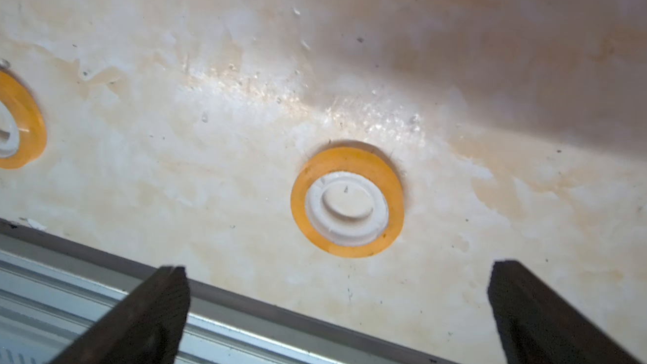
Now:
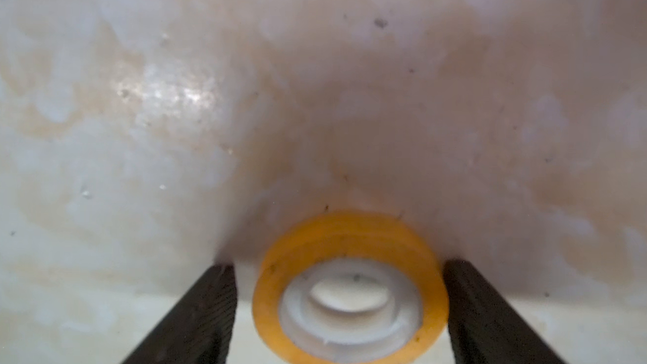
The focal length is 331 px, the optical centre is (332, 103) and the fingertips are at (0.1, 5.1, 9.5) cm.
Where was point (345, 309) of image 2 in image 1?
[341, 212]
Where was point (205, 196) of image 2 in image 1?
[264, 127]
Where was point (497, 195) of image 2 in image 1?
[428, 145]
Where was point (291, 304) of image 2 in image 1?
[312, 199]
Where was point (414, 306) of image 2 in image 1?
[384, 213]
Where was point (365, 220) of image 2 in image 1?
[355, 151]
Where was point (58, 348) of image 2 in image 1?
[173, 214]
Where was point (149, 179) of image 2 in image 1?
[237, 114]
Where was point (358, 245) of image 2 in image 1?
[354, 166]
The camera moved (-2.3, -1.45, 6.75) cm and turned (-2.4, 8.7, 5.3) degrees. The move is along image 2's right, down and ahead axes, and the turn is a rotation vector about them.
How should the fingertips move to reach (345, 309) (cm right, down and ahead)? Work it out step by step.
Same point in image 1: (341, 212)
Lens distortion: small
With the camera's turn undone = (341, 212) rotated by (2.4, -8.7, -5.3) degrees = (300, 198)
Parallax in y = 198 - 309 = -111 px
Pixels from centre = 198 - 103 = 95 px
Depth = (focal length · move down - pixels from centre · move ahead) / parallax = (331 · (-1.45) - 95 · 6.75) / (-111) = (-479.95 - 641.25) / (-111) = -1121.2 / (-111) = 10.1 cm
Right of the camera ≈ 0.4 cm
Down from the camera ≈ 5.9 cm
Offset = (right, down, depth) - fingertips = (0.4, 5.9, 10.1) - (0.1, 5.1, 9.5) = (0.3, 0.8, 0.6) cm
Between the fingers? yes
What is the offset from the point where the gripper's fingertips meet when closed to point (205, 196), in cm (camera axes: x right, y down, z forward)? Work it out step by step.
Same point in image 1: (264, 127)
Lens distortion: small
With the camera's turn undone = (264, 127) rotated by (2.4, -8.7, -5.3) degrees = (212, 123)
Parallax in y = 123 - 196 = -73 px
Pixels from centre = 123 - 103 = 20 px
Depth = (focal length · move down - pixels from centre · move ahead) / parallax = (331 · (-1.45) - 20 · 6.75) / (-73) = (-479.95 - 135) / (-73) = -614.95 / (-73) = 8.4 cm
Right of the camera ≈ -3.3 cm
Down from the camera ≈ 2.2 cm
Offset = (right, down, depth) - fingertips = (-3.3, 2.2, 8.4) - (0.1, 5.1, 9.5) = (-3.4, -2.9, -1.1) cm
Between the fingers? no
